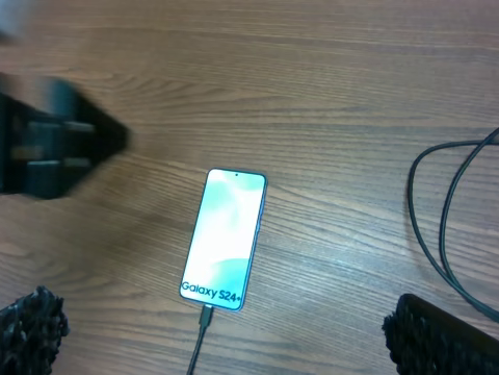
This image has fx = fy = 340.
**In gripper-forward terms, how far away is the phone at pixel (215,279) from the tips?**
0.23 m.

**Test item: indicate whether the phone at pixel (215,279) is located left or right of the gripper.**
Left.

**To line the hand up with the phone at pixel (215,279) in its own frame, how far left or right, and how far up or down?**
0.02 m to the left, then 0.18 m down.

